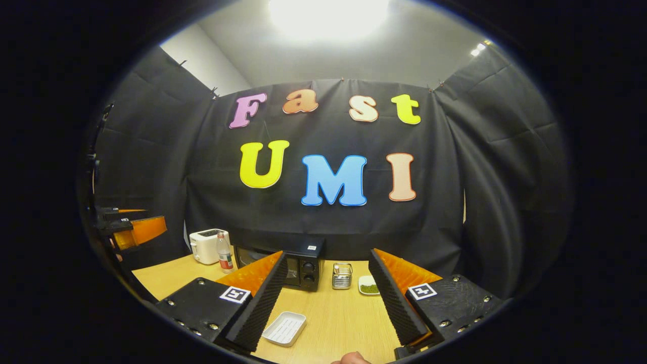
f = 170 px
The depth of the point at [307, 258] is 48.0 cm.
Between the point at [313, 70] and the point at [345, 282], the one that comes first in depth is the point at [345, 282].
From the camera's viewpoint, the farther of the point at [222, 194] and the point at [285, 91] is the point at [285, 91].
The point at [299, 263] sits 48.1 cm from the camera.
